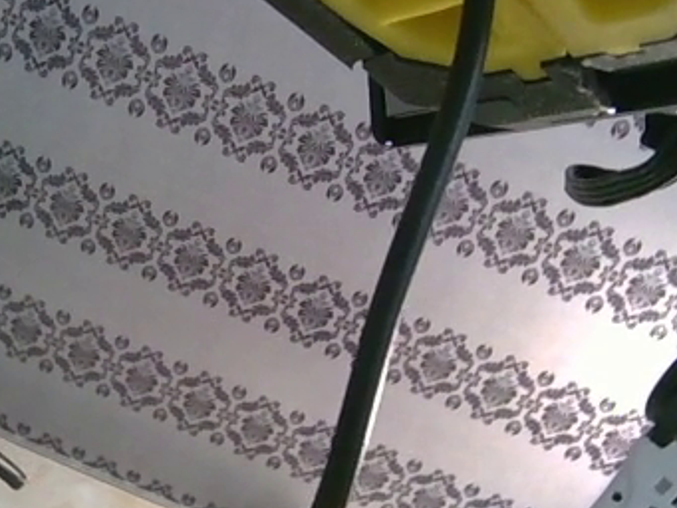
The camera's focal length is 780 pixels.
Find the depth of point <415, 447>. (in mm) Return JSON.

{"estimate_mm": 745}

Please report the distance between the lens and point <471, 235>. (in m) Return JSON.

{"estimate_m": 0.676}

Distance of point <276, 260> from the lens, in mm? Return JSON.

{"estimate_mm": 682}

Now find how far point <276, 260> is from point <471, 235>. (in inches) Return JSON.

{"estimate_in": 6.5}

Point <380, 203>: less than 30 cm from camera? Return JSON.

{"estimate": false}

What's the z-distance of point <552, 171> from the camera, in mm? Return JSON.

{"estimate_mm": 658}

